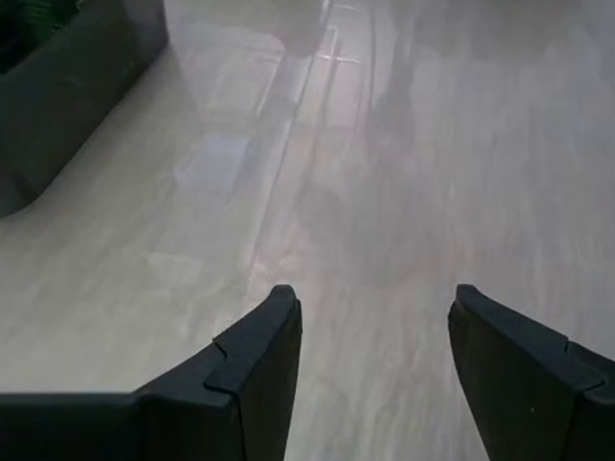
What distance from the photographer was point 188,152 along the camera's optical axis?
0.813ft

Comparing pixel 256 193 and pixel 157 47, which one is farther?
pixel 157 47

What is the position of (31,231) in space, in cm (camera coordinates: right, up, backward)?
(-13.2, 0.0, -21.5)

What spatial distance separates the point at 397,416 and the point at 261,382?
10.4 centimetres

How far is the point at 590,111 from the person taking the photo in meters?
0.263

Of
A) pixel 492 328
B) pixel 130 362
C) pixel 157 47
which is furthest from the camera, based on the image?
pixel 157 47

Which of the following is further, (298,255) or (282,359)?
(298,255)

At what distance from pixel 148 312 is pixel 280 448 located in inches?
4.67

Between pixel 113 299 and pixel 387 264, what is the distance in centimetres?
12.1

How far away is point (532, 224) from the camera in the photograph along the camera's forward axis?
0.686ft

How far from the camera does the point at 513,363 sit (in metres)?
0.071

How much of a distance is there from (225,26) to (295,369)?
1.029 ft

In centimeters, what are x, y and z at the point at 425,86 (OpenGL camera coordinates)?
(7.8, 9.5, -28.3)

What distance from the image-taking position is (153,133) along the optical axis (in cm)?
25.8

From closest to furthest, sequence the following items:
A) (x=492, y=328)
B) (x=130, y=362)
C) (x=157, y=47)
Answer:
(x=492, y=328), (x=130, y=362), (x=157, y=47)

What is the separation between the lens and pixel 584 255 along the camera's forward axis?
0.197m

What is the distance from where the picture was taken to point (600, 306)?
18.0 centimetres

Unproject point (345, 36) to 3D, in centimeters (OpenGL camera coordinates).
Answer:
(2.9, 14.5, -32.5)

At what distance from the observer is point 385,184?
22.8cm

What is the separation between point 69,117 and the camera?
0.775 feet

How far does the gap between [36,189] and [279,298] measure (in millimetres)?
184

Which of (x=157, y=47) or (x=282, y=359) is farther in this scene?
(x=157, y=47)

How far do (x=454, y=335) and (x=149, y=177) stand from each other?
189 mm
